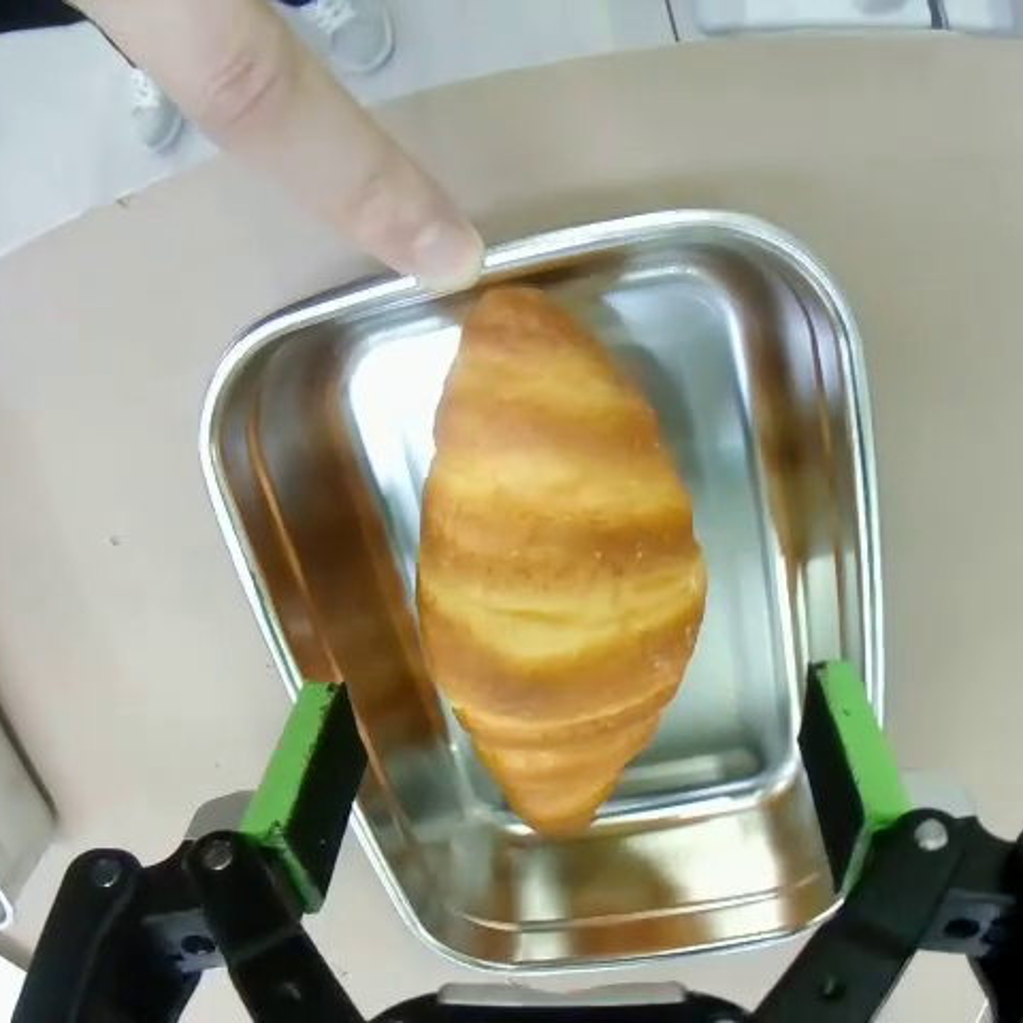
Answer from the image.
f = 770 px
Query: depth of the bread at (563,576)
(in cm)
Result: 15 cm
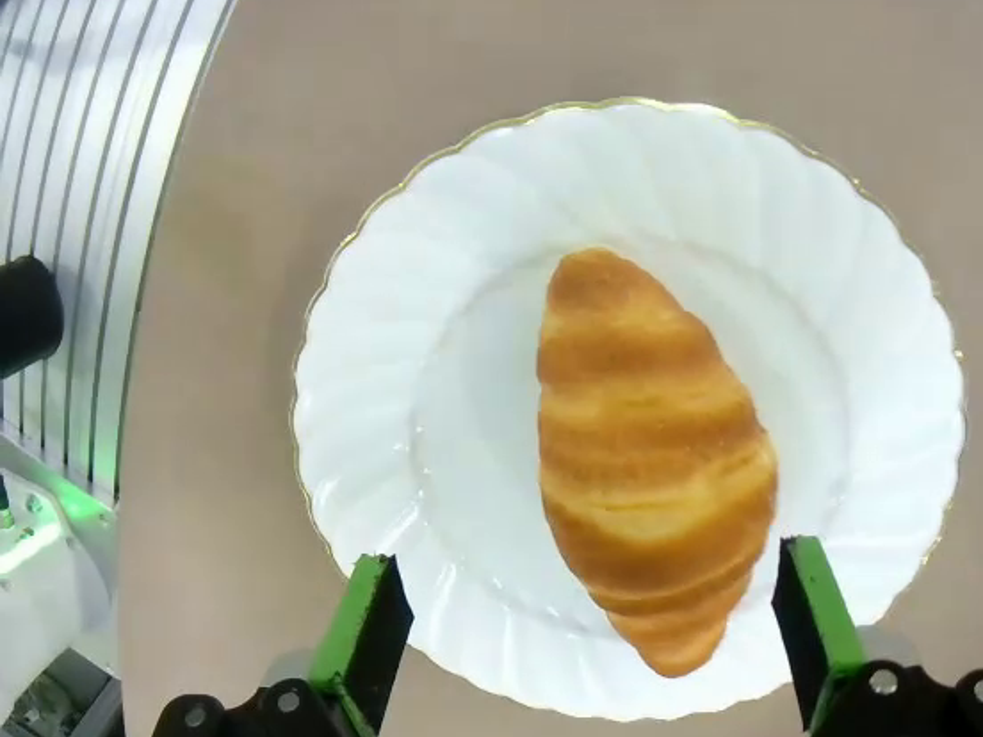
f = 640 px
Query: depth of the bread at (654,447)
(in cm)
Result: 16 cm
